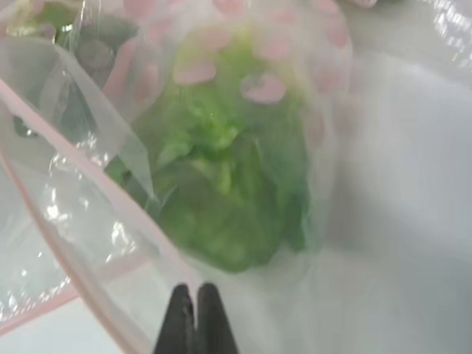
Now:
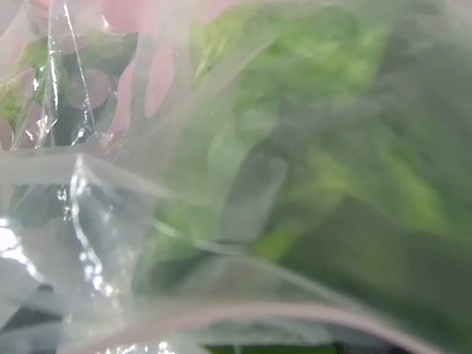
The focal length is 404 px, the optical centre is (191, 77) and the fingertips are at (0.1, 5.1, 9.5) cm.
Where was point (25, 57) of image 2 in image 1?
[43, 13]
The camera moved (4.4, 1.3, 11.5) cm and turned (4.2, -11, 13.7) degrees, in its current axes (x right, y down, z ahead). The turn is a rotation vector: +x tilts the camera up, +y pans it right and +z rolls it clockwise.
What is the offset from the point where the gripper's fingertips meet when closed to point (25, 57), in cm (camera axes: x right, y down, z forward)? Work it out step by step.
Same point in image 1: (43, 13)
Lens distortion: small
With the camera's turn undone = (43, 13) rotated by (-4.2, 11, -13.7) degrees = (119, 71)
Parallax in x = 119 - 25 = 94 px
Pixels from centre = 119 - 191 = -72 px
Depth = (focal length * move right - pixels from centre * move ahead) / parallax = (404 * 4.4 - (-72) * 11.5) / 94 = (1777.6 - (-828)) / 94 = 2605.6 / 94 = 27.7 cm
Right of the camera = (x - centre x) * depth / focal length = (25 - 191) * 27.7 / 404 = -11.4 cm
Down from the camera = (y - centre y) * depth / focal length = (57 - 77) * 27.7 / 404 = -1.4 cm
From the fingertips = (right, down, depth) - fingertips = (-11.4, -1.4, 27.7) - (0.1, 5.1, 9.5) = (-11.5, -6.5, 18.2) cm
Would the fingertips close on that exact spot? no
